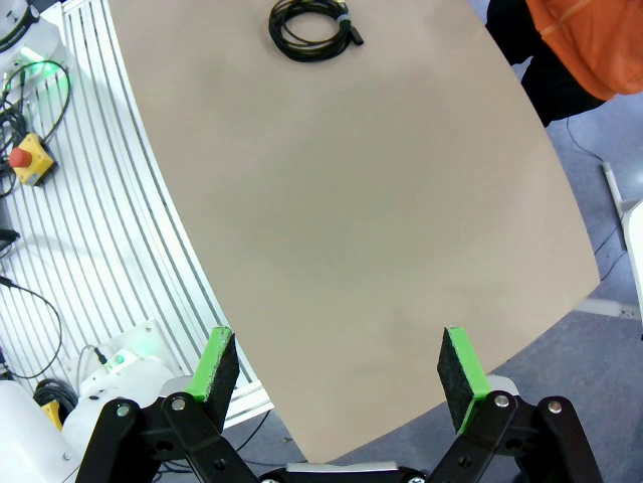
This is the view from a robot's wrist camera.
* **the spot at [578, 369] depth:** 145 cm
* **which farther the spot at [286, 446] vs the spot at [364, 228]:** the spot at [286, 446]
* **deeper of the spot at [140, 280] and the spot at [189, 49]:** the spot at [140, 280]
